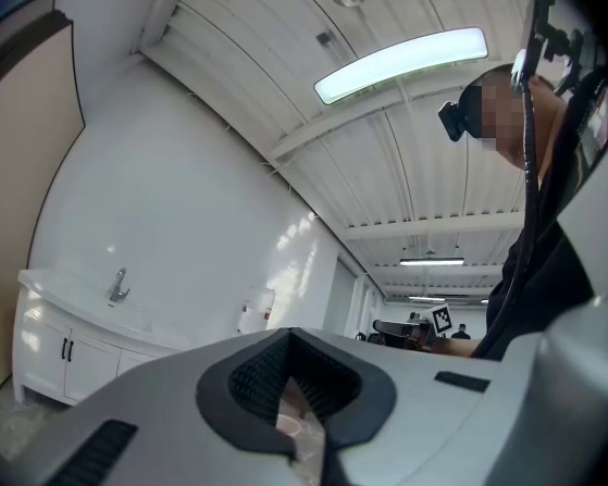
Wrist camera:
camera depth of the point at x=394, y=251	3.38 meters
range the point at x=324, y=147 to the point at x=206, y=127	1.33 meters
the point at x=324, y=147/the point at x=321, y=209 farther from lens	the point at x=321, y=209
